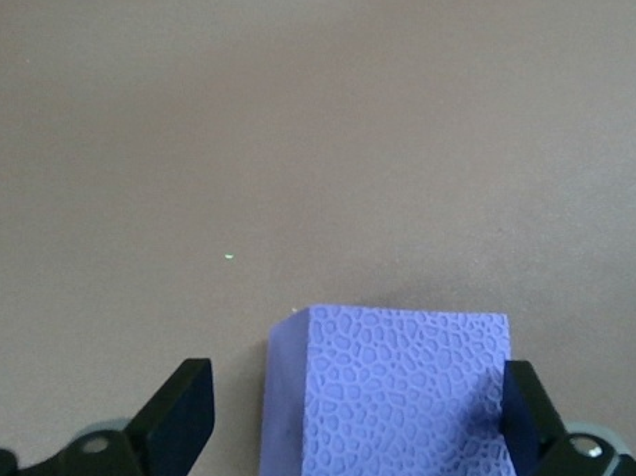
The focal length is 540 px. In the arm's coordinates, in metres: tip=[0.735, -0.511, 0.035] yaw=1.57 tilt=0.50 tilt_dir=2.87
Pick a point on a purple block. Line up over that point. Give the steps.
Purple block: at (381, 404)
Spot straight below the gripper: (356, 395)
Error right in the image ≈ 0.005 m
Error up in the image ≈ -0.003 m
Image right, in the arm's axes = (cos(yaw), sin(yaw)) = (cos(1.57), sin(1.57)) = (0.001, 1.000)
Image up, in the arm's axes = (-sin(yaw), cos(yaw)) = (-1.000, 0.001)
Move = error right × image right + error up × image up = 0.005 × (0.001, 1.000) + (-0.003) × (-1.000, 0.001) = (0.003, 0.005) m
Goal = tip + move = (0.735, -0.511) + (0.003, 0.005) = (0.738, -0.506) m
Length of the move = √(0.003² + 0.005²) = 0.006 m
Lined up before the move (within 0.02 m)? 0.006 < 0.02, so yes
